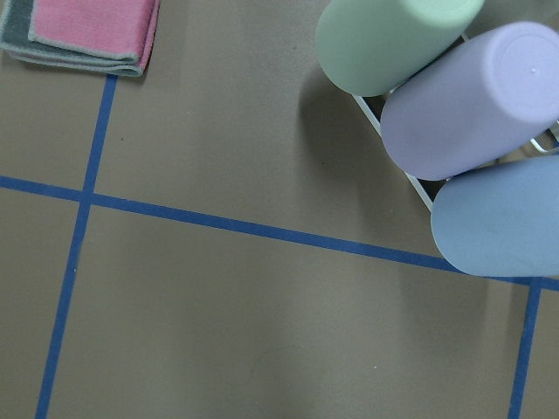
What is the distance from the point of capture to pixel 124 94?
1.175 feet

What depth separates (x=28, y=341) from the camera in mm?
354

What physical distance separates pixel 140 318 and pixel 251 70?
241mm

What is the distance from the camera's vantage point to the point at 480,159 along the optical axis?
23.4cm

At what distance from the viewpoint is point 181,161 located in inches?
13.96

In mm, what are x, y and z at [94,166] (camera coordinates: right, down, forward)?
(-166, -38, 362)

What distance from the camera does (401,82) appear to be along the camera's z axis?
0.270m

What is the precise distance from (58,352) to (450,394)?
0.350 metres

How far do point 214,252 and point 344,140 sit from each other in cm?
15.2

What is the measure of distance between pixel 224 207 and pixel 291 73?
13.4cm

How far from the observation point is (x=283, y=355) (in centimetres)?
35.7

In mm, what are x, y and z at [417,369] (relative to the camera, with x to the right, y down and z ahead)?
(121, 143, 356)

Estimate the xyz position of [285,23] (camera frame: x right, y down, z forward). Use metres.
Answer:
(0.005, -0.165, 0.358)

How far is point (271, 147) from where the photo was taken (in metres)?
0.358

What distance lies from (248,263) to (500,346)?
235 millimetres

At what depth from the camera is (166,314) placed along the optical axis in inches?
13.98

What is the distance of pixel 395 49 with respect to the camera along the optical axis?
23.3cm

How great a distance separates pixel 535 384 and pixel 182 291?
0.325 metres
